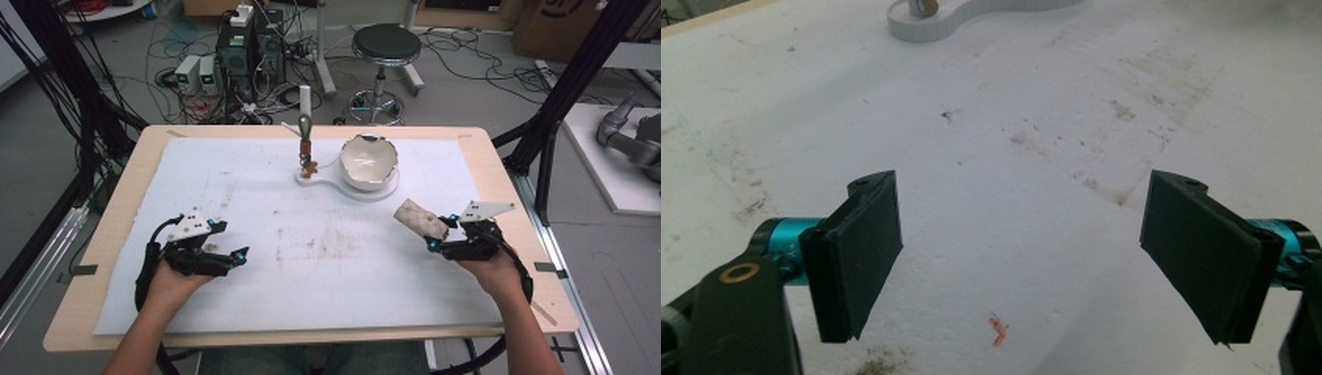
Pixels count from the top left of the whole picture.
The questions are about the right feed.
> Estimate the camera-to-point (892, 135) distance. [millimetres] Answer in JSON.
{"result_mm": 210}
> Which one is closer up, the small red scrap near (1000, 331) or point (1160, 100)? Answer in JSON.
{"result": "small red scrap near (1000, 331)"}
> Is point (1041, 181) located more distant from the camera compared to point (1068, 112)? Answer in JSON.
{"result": false}
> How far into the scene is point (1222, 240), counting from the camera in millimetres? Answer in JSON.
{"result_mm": 74}
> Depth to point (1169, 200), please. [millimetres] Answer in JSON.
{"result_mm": 94}
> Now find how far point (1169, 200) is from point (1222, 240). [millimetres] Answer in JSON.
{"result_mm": 21}
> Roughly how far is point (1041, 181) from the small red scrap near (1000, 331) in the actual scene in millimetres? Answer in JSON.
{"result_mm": 83}
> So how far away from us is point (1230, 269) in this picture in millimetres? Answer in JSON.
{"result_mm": 72}
